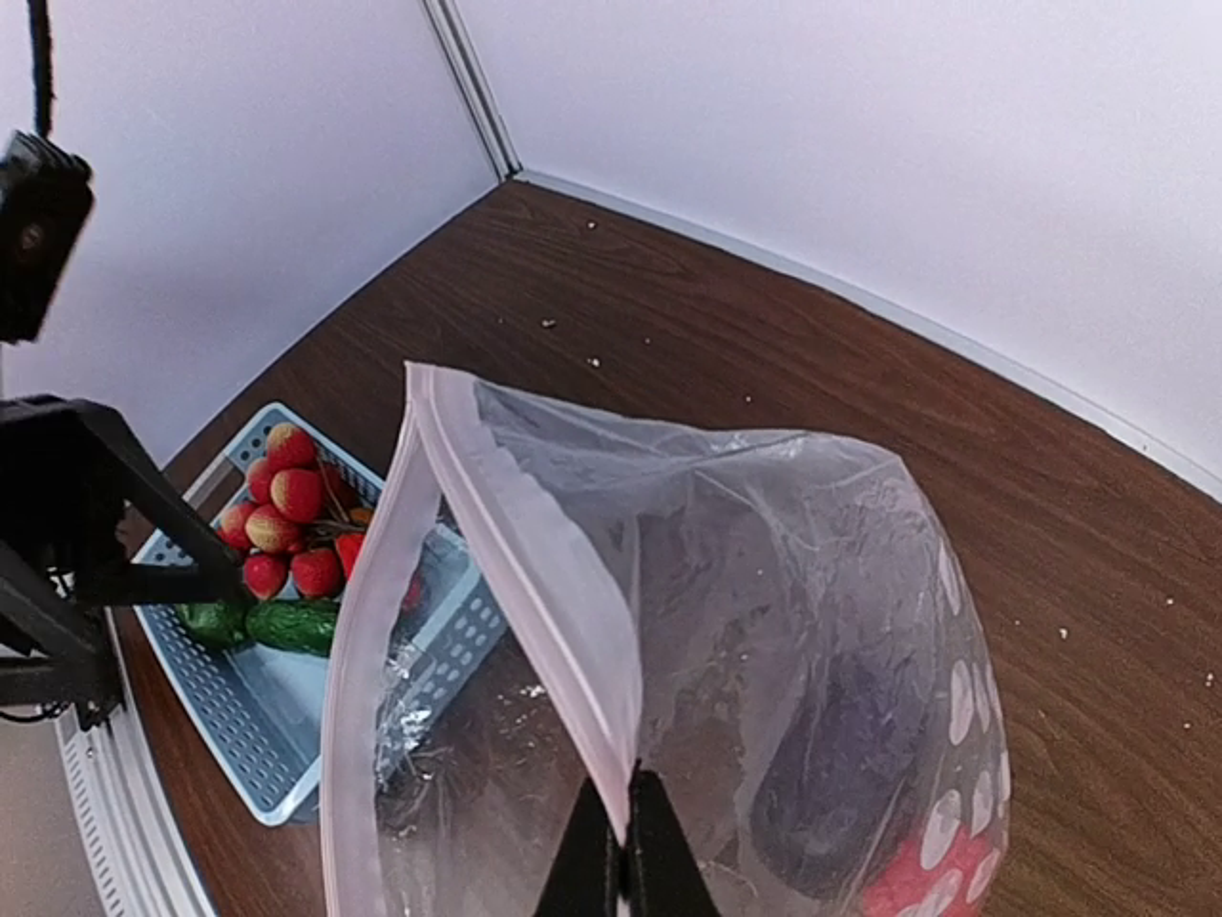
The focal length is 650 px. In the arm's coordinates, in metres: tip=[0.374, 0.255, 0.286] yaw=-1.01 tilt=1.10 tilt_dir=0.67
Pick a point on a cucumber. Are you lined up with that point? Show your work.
Cucumber: pixel (298, 625)
Where the gripper would land, going straight down: (743, 862)
Error right in the image ≈ -0.288 m
Error up in the image ≈ 0.148 m
Image right, in the arm's axes = (cos(yaw), sin(yaw)) = (cos(-1.01), sin(-1.01)) = (0.532, -0.847)
Image up, in the arm's axes = (-sin(yaw), cos(yaw)) = (0.847, 0.532)
Move = error right × image right + error up × image up = -0.288 × (0.532, -0.847) + 0.148 × (0.847, 0.532) = (-0.028, 0.323) m
Target = tip + move = (0.374, 0.255) + (-0.028, 0.323) = (0.346, 0.578) m
Length of the move = √((-0.028)² + 0.323²) = 0.324 m
Lined up (within 0.02 m)? 0.324 ≥ 0.02, so no
